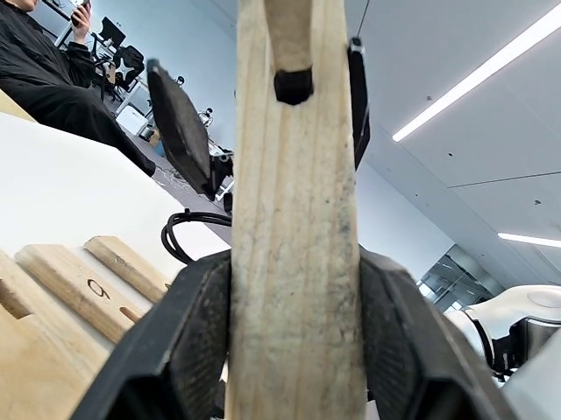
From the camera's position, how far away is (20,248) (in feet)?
0.836

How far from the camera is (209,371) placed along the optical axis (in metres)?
0.068

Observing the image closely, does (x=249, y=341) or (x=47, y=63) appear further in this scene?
(x=47, y=63)

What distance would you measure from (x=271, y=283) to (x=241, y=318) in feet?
0.044

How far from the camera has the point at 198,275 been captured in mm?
72

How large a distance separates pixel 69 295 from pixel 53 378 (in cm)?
7.6

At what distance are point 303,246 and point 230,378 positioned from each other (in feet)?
0.147

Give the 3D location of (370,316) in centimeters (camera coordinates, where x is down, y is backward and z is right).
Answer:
(2.4, -7.3, 2.3)

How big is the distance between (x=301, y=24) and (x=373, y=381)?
104 millimetres

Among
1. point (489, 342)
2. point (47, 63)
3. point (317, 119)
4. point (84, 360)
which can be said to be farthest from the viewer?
point (47, 63)

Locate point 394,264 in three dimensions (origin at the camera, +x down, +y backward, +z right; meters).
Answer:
(0.010, -0.077, 0.031)

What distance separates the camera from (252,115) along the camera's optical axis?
9.0 cm

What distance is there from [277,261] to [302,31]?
0.070 m

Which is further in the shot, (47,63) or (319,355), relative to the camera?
(47,63)

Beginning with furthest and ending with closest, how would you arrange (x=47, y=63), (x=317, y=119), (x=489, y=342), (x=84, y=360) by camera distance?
(x=47, y=63) > (x=489, y=342) > (x=84, y=360) > (x=317, y=119)

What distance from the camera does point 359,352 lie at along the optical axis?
0.077 m

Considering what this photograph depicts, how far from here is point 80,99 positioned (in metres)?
0.832

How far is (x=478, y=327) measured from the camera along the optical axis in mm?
298

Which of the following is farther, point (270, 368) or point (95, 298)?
point (95, 298)

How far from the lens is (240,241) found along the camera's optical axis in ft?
0.273

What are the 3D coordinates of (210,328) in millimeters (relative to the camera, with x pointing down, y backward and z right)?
(25, -68, -20)

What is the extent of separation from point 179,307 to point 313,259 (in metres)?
0.039

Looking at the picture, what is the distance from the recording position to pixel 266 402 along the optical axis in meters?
0.077
